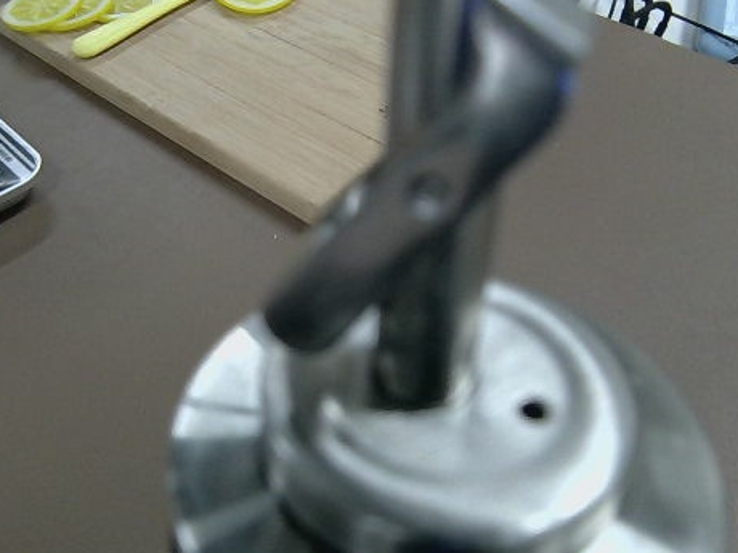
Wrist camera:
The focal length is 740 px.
does pixel (69, 367) exceed 20 cm in distance from the camera
A. Yes B. No
-> A
Please tell me the depth of pixel (363, 10) as seen from the camera.
A. 30.0 cm B. 17.2 cm C. 52.5 cm
-> C
If I'm looking through this camera, how far away is pixel (323, 4)?
A. 53.0 cm B. 467.5 cm C. 226.2 cm D. 109.5 cm
-> A
What's nearer the camera in this picture, pixel (21, 334) or pixel (425, 393)?
A. pixel (21, 334) B. pixel (425, 393)
-> B
